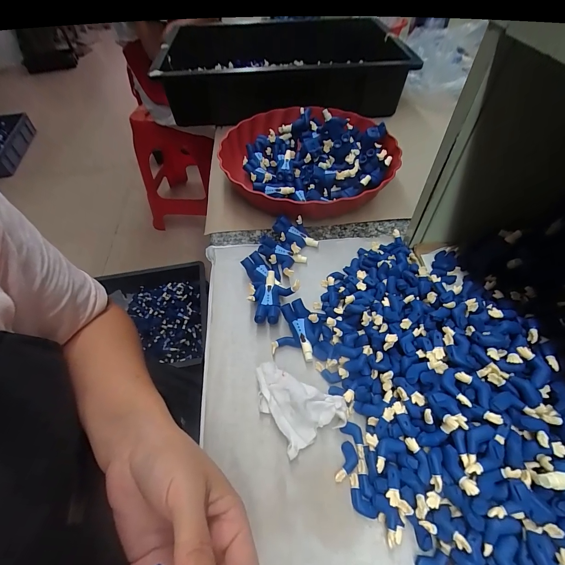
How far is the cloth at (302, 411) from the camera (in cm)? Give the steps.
Opposite edges: (261, 363), (311, 444)
Real size ≈ 7.9 cm
Apparent size = √((311 - 261)² + (444 - 363)²) = 95 px
Focal length ≈ 300 px
Depth = focal length · real size / apparent size = 300 · 7.9 / 95 = 24.9 cm
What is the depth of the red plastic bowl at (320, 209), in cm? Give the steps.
Opposite edges: (217, 158), (401, 164)
Real size ≈ 26.3 cm
Apparent size = √((401 - 217)² + (164 - 158)²) = 184 px
Depth = focal length · real size / apparent size = 300 · 26.3 / 184 = 42.9 cm
